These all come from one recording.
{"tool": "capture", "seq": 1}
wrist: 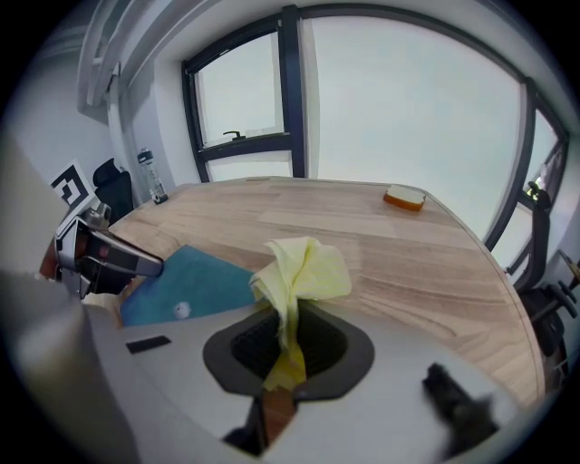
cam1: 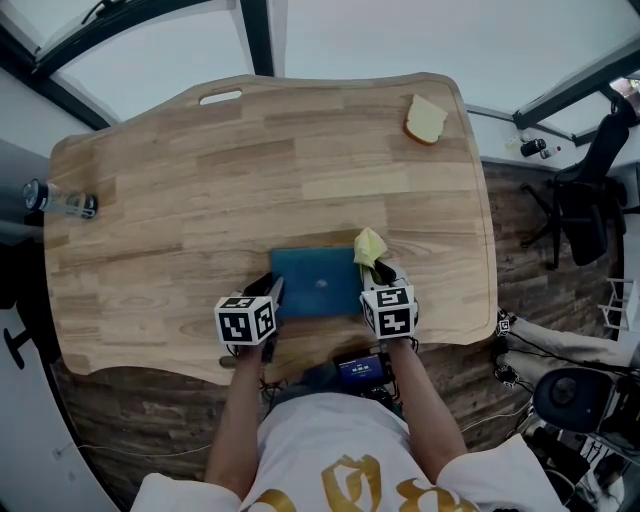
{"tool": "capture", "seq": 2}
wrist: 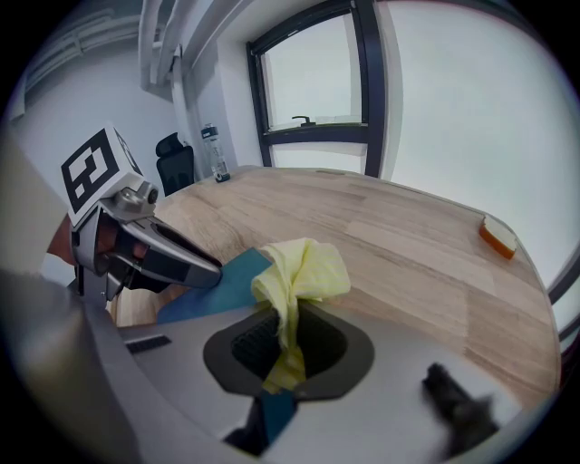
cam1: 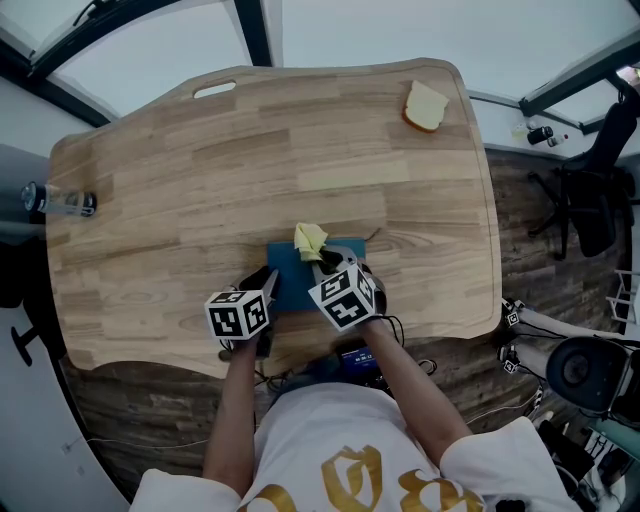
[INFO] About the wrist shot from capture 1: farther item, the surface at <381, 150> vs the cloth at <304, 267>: The surface at <381, 150>.
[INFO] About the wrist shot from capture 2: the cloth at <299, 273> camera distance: 10.4 centimetres.
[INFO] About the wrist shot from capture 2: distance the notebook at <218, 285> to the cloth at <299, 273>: 9.4 centimetres.
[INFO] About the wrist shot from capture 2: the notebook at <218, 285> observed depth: 13.2 centimetres.
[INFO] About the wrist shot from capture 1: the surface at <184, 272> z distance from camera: 14.7 centimetres.
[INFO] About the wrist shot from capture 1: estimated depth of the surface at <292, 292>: 9.4 centimetres.
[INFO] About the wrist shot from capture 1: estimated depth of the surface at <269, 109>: 69.5 centimetres.
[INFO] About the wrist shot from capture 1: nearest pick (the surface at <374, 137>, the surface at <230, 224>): The surface at <230, 224>.
